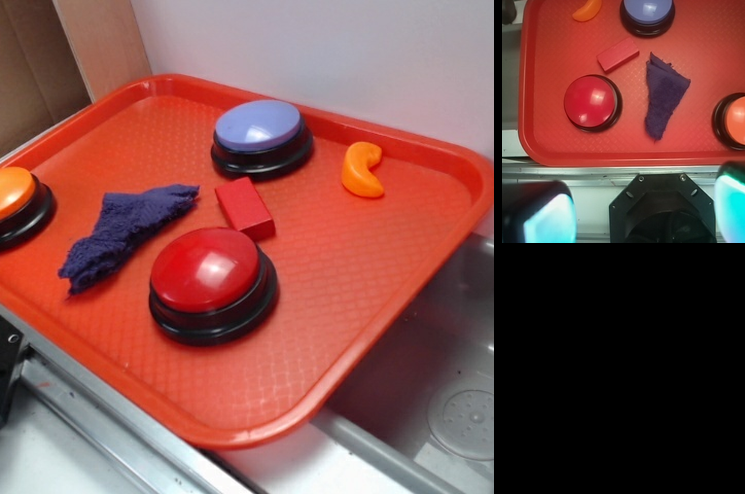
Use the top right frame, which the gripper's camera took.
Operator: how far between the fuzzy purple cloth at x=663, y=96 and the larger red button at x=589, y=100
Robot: 10.4 cm
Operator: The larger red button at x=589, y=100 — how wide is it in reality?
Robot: 7.3 cm
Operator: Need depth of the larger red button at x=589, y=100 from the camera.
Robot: 25.2 cm
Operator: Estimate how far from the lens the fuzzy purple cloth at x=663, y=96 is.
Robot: 27.6 cm
